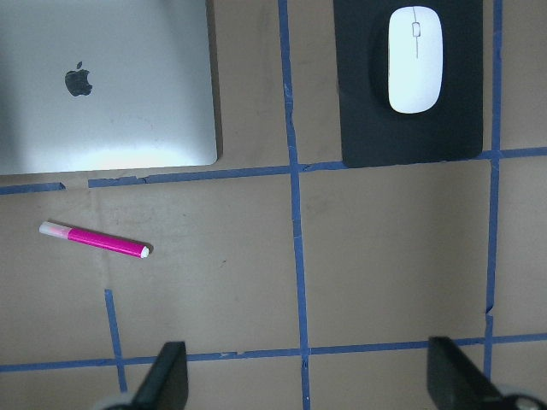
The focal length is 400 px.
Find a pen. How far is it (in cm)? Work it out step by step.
Pixel: (95, 240)
Edge pixels: (40, 226), (149, 253)
Size in pixels = sqrt((149 - 40)^2 + (253 - 226)^2) = 112 px
Physical size ≈ 13.8 cm
Depth = focal length * physical size / size in pixels = 400 * 13.8 / 112 = 49.3 cm
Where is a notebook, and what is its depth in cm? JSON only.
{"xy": [103, 84], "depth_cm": 45.5}
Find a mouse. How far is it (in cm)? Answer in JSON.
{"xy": [416, 57], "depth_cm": 42.7}
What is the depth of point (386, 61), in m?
0.45
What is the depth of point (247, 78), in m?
0.46
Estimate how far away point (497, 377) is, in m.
0.53
